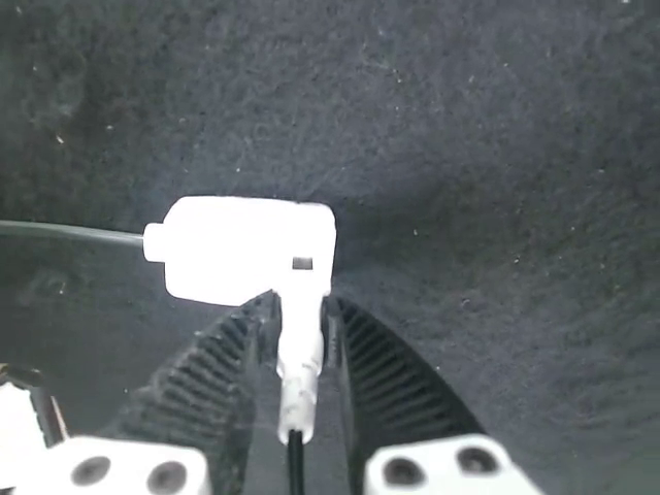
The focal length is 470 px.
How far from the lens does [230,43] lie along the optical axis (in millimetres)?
115

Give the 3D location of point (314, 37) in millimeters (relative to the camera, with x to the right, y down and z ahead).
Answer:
(-2, -49, 113)

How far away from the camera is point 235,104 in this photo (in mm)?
125

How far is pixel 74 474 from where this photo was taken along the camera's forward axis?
0.234 ft

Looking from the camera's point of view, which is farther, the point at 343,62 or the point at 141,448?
the point at 343,62

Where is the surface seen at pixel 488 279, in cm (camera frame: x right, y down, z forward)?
(5.5, 1.3, 15.7)

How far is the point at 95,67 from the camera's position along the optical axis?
12.0cm

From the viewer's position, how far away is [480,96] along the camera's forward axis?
12.0 centimetres

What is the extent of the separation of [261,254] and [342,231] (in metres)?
0.03

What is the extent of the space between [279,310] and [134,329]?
0.270 ft

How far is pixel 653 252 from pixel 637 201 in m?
0.02

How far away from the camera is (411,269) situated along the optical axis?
15.6 centimetres

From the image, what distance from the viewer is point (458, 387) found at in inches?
7.51

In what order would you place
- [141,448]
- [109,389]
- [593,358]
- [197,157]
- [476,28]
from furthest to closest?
[109,389] > [593,358] > [197,157] > [476,28] > [141,448]

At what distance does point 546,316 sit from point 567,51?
91 millimetres

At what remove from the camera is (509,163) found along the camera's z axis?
13.1cm

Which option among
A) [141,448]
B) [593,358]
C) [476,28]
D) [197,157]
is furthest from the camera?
[593,358]

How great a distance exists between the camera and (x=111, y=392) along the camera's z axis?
20.4 cm

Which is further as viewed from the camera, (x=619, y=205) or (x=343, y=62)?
(x=619, y=205)

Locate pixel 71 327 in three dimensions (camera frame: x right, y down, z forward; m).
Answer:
(-0.097, 0.033, 0.180)

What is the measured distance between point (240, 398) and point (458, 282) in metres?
0.09

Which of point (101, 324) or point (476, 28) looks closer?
point (476, 28)
